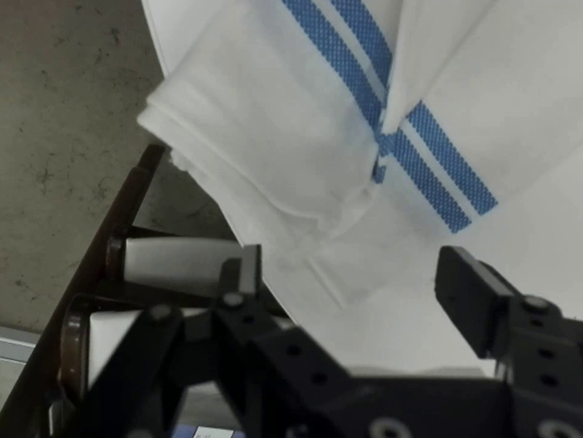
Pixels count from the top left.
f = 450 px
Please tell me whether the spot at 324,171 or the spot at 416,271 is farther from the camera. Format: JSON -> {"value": "spot at 416,271"}
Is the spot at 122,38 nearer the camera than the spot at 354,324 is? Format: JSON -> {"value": false}
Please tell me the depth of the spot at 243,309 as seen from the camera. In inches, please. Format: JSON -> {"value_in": 4.6}
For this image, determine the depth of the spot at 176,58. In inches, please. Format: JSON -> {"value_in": 7.8}
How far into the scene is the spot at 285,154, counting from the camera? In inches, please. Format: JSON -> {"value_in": 8.3}
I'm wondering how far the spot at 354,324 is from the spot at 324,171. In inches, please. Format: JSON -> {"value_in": 4.1}
